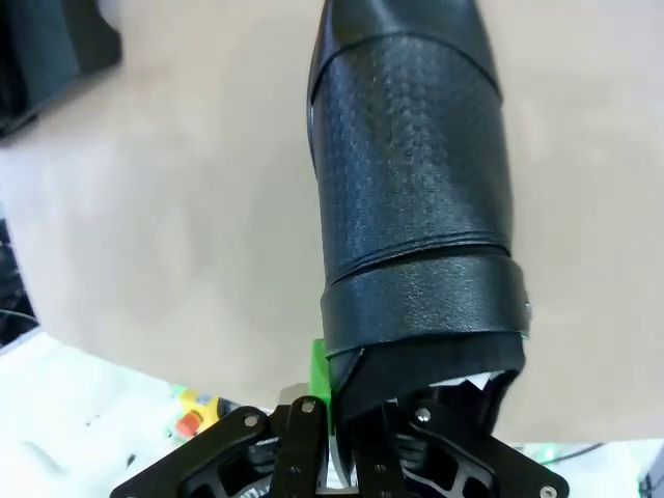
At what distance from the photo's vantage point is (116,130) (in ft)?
1.17

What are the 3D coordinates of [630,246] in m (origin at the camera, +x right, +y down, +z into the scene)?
(0.220, -0.008, 0.216)

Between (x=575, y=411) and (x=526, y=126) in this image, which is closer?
(x=526, y=126)

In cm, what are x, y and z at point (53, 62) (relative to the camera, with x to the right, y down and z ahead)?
(-29.2, -20.4, 27.8)

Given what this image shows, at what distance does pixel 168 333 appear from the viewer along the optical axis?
43.1 centimetres

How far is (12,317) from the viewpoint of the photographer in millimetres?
2084

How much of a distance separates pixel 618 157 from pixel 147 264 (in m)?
0.47

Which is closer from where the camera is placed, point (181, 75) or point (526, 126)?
point (526, 126)

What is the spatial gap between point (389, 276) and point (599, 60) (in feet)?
0.78

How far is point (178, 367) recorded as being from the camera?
44.8 centimetres

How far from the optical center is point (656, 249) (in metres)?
0.21

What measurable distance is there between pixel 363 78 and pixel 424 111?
2.2cm

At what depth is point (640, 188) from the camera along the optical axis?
0.20m

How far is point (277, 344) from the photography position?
367 mm

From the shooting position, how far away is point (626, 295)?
0.23 m

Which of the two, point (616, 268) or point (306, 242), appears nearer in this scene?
point (616, 268)

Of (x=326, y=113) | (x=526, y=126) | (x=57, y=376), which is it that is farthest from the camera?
(x=57, y=376)

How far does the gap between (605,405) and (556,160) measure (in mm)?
225

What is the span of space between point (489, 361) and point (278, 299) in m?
0.28

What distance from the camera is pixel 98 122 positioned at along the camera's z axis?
366 mm

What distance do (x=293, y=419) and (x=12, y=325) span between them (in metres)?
3.15

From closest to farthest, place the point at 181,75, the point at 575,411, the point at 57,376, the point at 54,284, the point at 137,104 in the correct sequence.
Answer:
the point at 575,411, the point at 181,75, the point at 137,104, the point at 54,284, the point at 57,376

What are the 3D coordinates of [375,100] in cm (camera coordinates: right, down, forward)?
(1.3, -4.7, 10.6)
